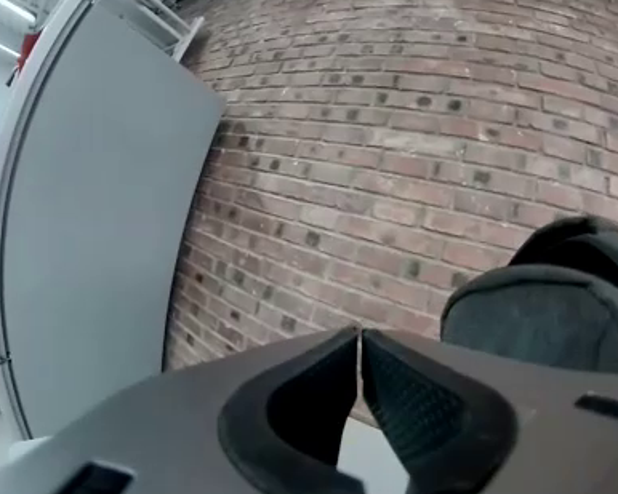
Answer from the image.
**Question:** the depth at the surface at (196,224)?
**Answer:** 84.5 cm

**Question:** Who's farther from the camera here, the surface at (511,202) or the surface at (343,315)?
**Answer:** the surface at (343,315)

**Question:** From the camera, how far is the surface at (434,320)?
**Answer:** 48.1 cm

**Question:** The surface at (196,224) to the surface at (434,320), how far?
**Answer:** 80.0 cm

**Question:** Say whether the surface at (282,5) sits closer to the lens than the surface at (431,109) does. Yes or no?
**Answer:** no

